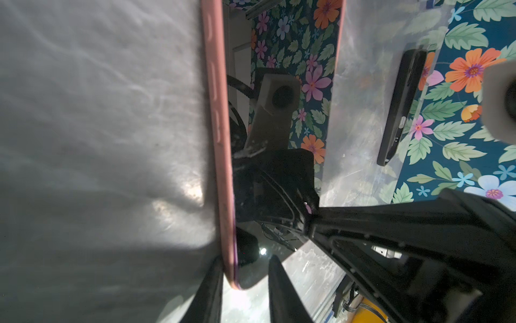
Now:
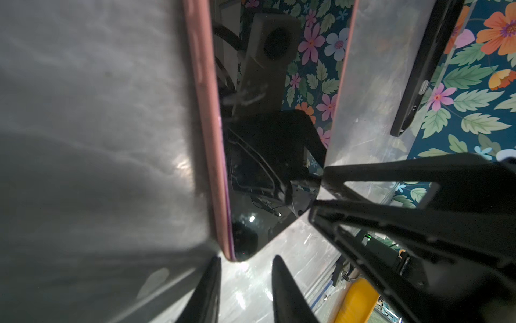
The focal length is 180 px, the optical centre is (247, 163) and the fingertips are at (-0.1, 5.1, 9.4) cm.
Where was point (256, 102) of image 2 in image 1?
[261, 152]
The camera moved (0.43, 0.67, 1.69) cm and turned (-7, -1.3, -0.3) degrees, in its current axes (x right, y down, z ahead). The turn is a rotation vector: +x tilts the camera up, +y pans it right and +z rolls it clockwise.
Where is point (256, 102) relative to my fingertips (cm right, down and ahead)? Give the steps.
Same point in image 1: (261, 152)
Lens distortion: small, but non-square pixels can throw off triangulation
Depth by eye ≈ 6.2 cm
Right of the camera = (x − centre x) × depth ÷ focal length = (256 − 247) × 6.2 ÷ 180 = 0.3 cm
Down from the camera = (y − centre y) × depth ÷ focal length = (102 − 163) × 6.2 ÷ 180 = -2.1 cm
From the fingertips = (right, down, depth) − fingertips = (0.3, -2.1, 6.2) − (-0.1, 5.1, 9.4) = (0.4, -7.2, -3.2) cm
Would closing now pinch that exact spot? no
